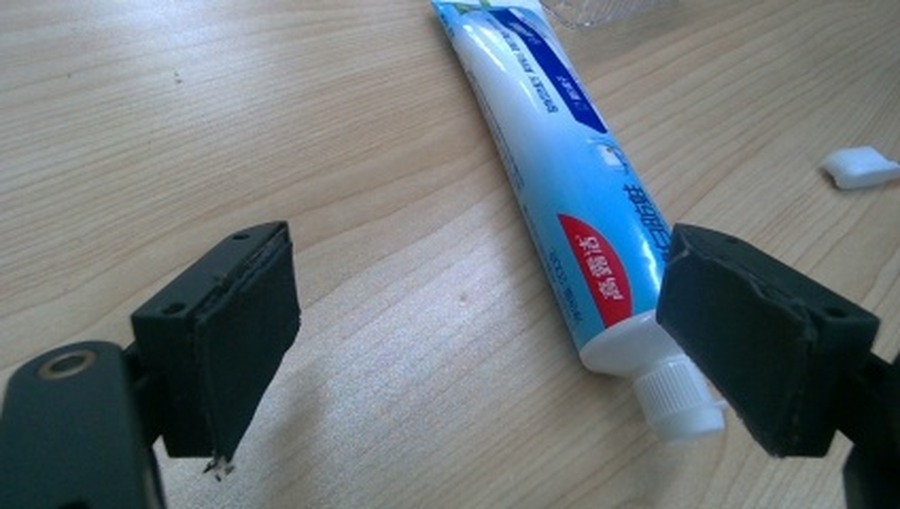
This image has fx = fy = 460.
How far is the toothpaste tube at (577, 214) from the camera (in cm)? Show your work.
Physical size ≈ 3.5 cm
Endpoints: (531, 234), (643, 187)
Apparent size = sqrt((643 - 531)^2 + (234 - 187)^2) = 121 px
Depth = focal length * physical size / apparent size = 460 * 3.5 / 121 = 13.3 cm
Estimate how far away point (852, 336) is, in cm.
6.1
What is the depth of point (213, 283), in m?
0.073
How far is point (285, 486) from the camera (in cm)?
11.1
